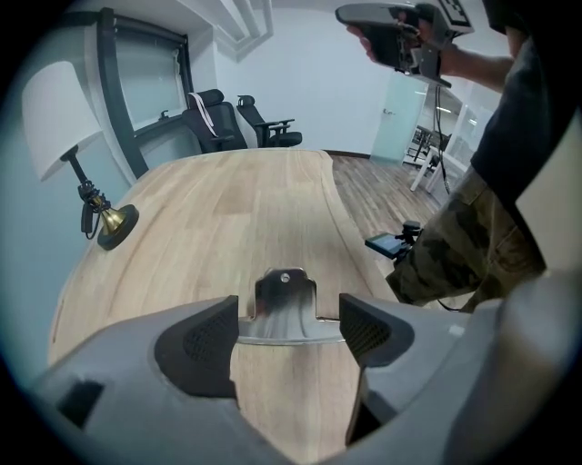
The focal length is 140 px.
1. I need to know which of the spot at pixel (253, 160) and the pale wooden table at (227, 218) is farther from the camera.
spot at pixel (253, 160)
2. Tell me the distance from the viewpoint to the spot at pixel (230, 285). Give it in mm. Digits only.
156
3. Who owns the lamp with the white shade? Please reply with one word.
Unknown
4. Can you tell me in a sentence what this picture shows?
A gripper's two jaws reach over a pale wooden table with a lamp on it, while a person in camouflage bottoms stands to the right and black office chairs sit in the background.
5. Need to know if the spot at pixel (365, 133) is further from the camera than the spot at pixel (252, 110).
Yes
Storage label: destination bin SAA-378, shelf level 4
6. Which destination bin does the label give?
Bin SAA-378
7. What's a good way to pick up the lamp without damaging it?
Hold it by its stem or base rather than the shade, and keep the cord clear.
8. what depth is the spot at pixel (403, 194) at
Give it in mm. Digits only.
1629
